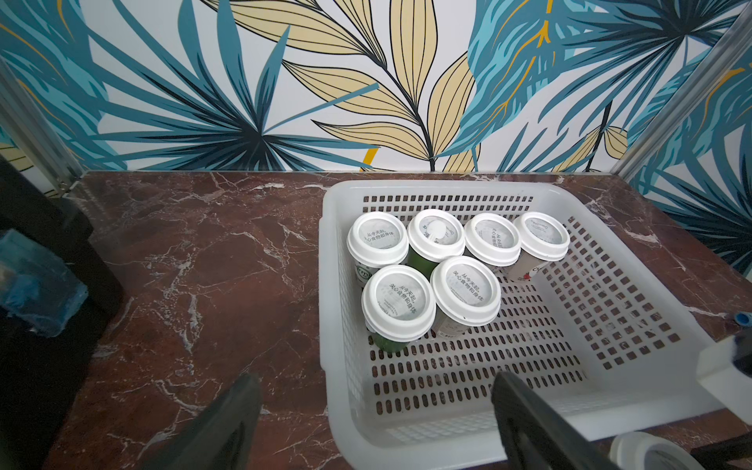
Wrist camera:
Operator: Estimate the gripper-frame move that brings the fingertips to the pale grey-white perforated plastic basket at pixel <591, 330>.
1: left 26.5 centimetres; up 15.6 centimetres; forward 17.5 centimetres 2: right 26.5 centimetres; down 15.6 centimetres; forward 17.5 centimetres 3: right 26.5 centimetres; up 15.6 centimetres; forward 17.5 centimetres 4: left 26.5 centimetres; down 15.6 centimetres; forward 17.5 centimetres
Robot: 2
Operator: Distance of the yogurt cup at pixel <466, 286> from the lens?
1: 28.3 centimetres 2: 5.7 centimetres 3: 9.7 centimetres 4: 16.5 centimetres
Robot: 1
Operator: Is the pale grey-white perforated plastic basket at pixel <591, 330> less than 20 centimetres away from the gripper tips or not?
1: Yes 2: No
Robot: 2
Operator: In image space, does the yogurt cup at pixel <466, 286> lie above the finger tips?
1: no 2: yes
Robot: 2
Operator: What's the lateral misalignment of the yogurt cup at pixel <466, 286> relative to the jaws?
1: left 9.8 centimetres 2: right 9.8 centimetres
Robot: 2
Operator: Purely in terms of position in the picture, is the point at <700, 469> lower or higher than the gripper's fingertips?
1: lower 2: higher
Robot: 1
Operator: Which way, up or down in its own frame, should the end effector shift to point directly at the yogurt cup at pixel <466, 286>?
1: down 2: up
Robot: 1
